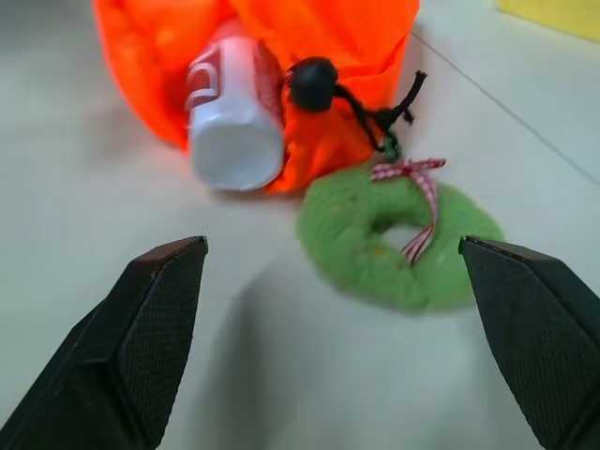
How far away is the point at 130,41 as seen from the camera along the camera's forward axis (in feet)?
0.438

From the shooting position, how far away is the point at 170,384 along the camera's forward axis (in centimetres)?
7.3

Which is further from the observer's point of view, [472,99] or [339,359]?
[472,99]

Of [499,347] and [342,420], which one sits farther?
[342,420]

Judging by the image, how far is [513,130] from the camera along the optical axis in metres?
0.197

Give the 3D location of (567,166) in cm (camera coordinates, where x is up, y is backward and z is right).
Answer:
(3.0, -18.9, 14.0)

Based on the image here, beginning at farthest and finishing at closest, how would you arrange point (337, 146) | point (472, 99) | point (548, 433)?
1. point (472, 99)
2. point (337, 146)
3. point (548, 433)

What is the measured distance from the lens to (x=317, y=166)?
5.32 inches

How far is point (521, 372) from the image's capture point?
0.242 ft

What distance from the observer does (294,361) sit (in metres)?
0.109

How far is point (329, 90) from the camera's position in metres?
0.115

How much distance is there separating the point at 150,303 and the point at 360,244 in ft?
0.249

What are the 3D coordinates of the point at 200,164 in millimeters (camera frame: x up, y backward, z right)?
(21, -127, -33)

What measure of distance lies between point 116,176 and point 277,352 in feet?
0.287

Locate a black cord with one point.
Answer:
(385, 119)

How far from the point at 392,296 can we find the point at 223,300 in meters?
0.054

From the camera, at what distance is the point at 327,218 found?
12.9cm
